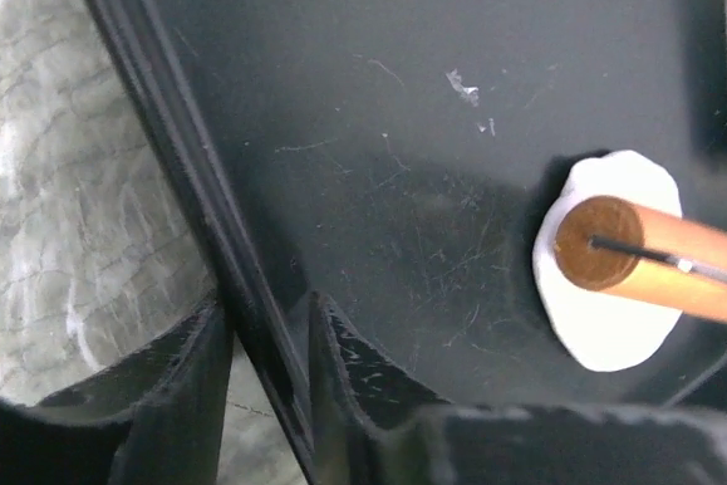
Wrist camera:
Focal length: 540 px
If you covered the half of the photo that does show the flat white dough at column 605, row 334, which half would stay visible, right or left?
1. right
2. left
2.
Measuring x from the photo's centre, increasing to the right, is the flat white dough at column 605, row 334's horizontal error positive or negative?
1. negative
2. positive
2.
